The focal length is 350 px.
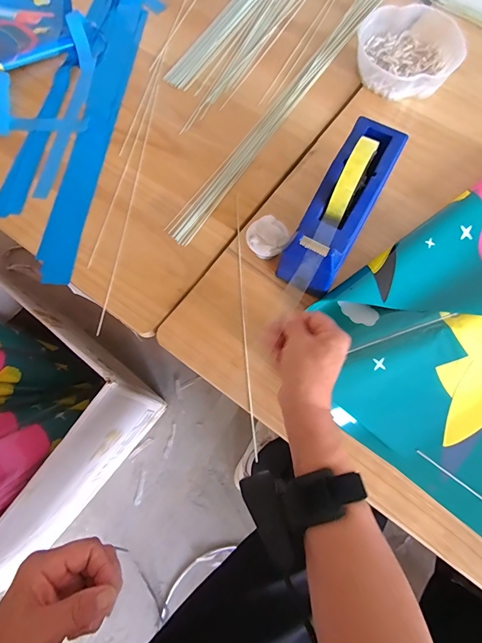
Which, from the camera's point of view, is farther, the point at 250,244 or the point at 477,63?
the point at 477,63

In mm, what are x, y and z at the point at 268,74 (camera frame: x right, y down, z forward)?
(46, -410, 586)

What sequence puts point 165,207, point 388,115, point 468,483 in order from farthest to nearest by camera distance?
point 388,115, point 165,207, point 468,483

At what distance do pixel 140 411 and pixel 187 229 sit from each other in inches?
17.22

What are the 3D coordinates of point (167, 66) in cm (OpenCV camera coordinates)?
(-12.5, -43.2, 59.7)

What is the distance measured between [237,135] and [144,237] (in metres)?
0.219

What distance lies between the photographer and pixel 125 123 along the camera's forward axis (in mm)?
559

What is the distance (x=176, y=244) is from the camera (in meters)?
0.490

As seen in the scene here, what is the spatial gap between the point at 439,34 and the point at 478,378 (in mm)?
551

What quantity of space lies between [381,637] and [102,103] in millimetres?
719

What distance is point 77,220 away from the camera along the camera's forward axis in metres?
0.504

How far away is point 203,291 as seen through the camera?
0.464 metres

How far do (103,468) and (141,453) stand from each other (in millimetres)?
139

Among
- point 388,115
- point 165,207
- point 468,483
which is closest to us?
point 468,483

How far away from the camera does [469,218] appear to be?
1.539ft

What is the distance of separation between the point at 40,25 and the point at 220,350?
68.3 cm

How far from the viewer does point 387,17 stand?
0.574 metres

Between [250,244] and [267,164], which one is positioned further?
[267,164]

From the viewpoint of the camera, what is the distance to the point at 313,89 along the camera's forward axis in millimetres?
574

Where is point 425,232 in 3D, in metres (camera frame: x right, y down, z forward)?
(0.241, -0.117, 0.461)

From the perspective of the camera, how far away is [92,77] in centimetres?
59.3

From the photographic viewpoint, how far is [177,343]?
1.473ft

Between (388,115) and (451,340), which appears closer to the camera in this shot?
(451,340)
